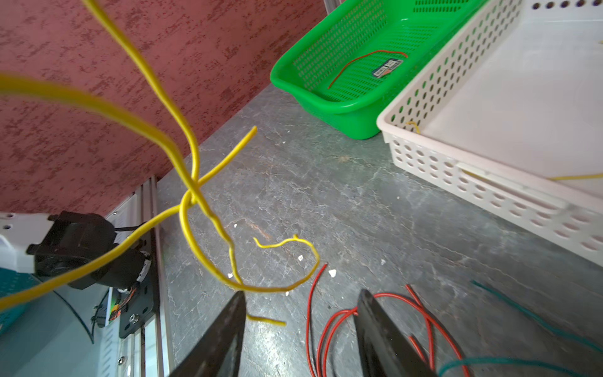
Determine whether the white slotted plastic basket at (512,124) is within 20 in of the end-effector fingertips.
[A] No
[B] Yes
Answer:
B
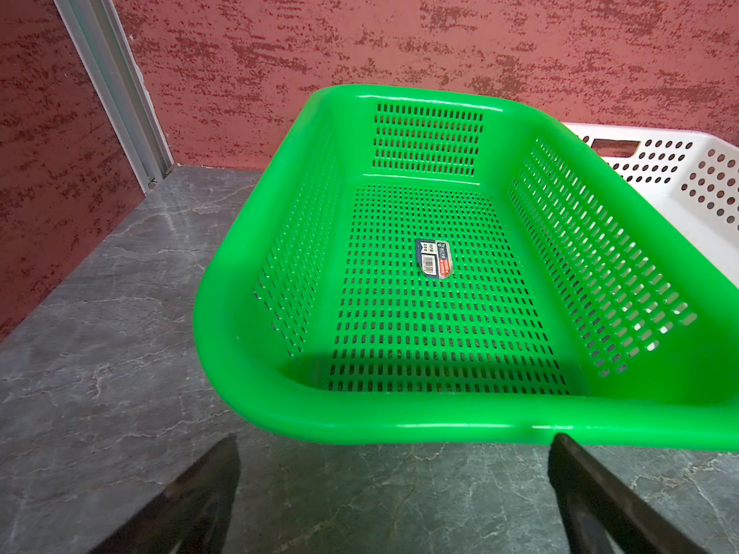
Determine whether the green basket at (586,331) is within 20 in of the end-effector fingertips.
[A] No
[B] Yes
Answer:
B
